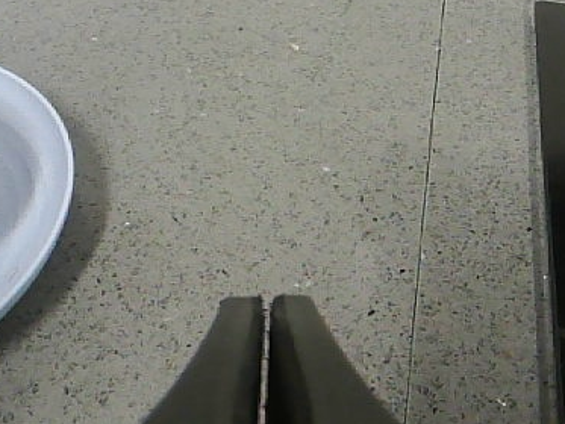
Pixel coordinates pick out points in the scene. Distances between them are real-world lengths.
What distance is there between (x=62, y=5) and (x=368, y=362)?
0.333 metres

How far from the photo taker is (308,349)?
0.098m

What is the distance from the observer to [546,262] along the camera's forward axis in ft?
1.198

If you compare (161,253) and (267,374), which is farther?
(161,253)

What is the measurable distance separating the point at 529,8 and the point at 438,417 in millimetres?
330

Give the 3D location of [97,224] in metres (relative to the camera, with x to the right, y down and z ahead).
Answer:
(-0.092, 0.006, 0.371)

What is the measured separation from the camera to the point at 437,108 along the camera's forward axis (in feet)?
1.448

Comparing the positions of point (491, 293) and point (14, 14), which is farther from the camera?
point (14, 14)

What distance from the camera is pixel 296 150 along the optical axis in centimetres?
41.1

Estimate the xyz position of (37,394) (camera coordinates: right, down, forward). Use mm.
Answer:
(-99, 73, 306)

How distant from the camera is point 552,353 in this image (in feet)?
1.083

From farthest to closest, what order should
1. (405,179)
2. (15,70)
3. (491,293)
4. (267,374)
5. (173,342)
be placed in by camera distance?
(15,70), (405,179), (491,293), (173,342), (267,374)

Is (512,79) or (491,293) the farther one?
(512,79)

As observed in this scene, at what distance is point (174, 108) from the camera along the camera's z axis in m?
0.433

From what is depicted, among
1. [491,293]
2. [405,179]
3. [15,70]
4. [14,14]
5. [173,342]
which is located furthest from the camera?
[14,14]

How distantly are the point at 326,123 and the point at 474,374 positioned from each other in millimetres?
170

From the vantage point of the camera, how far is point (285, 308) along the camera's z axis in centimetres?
11.5

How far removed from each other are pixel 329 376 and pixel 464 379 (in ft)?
0.792

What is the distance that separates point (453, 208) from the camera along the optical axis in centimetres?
38.6

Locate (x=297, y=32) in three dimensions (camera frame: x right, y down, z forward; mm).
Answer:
(10, -120, 491)

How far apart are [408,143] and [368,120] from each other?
0.028 m

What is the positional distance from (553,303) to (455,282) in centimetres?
4.4

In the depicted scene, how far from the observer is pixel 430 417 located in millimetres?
305
